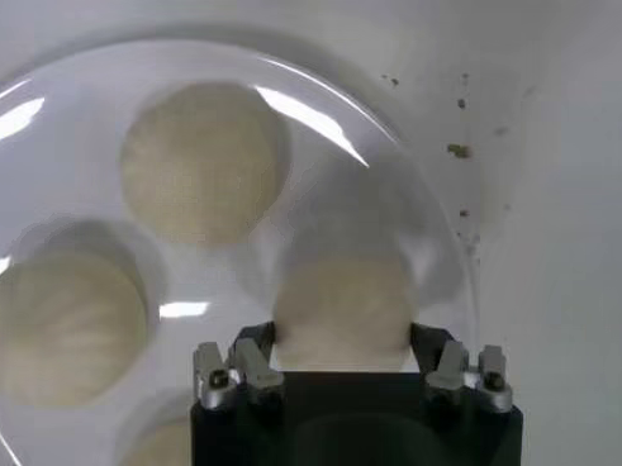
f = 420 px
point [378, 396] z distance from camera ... 0.152 meters
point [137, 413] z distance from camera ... 0.236 meters
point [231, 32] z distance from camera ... 0.243 meters
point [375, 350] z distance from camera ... 0.225 meters
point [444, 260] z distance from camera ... 0.245 meters
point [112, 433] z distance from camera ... 0.235 meters
